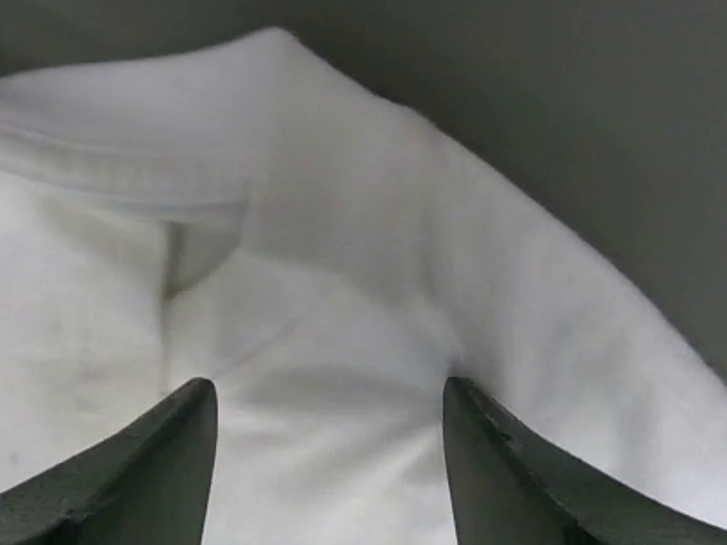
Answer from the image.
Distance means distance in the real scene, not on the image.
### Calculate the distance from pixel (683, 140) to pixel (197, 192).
approximately 8.6 centimeters

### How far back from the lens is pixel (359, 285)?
approximately 13.9 centimeters

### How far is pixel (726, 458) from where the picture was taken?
approximately 13.7 centimeters

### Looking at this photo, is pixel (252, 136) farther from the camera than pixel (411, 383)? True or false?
false

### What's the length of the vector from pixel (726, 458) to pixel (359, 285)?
approximately 7.9 centimeters

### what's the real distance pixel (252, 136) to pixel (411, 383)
approximately 6.0 centimeters

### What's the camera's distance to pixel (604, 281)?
approximately 13.0 centimeters

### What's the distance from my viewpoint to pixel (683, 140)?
approximately 11.8 centimeters

